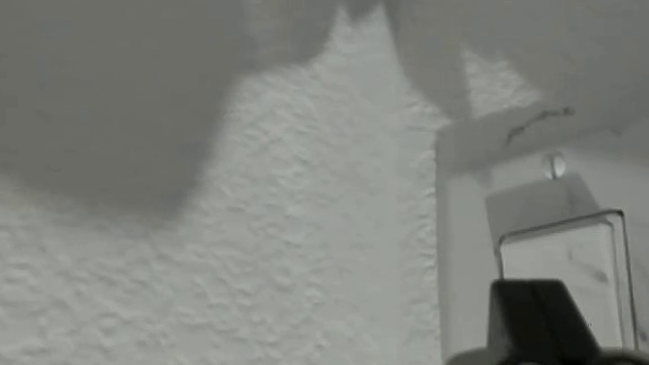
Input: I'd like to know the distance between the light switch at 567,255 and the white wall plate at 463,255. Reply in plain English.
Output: It comes to 32 mm.
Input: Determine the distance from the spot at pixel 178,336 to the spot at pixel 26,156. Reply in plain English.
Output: Straight line: 49 mm.
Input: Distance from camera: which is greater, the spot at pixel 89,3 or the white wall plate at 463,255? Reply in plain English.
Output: The white wall plate at 463,255 is further.
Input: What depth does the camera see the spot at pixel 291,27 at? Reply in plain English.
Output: Roughly 231 mm from the viewpoint.
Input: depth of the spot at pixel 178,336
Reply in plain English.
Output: Approximately 179 mm.
